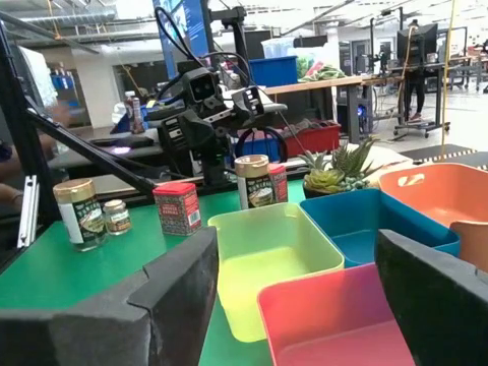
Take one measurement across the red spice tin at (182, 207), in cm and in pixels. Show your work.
Physical size ≈ 7.3 cm
Opposite edges: (159, 213), (198, 204)
Size in the image = √((198 - 159)² + (213 - 204)²) = 40 px
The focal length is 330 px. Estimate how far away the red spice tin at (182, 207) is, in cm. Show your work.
Distance = focal length × physical size / size in the image = 330 × 7.3 / 40 = 60.2 cm
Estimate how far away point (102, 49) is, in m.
3.642
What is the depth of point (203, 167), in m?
0.777
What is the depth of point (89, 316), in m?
0.041
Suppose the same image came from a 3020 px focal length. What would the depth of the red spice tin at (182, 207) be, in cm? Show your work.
Distance = focal length × physical size / size in the image = 3020 × 7.3 / 40 = 551.1 cm
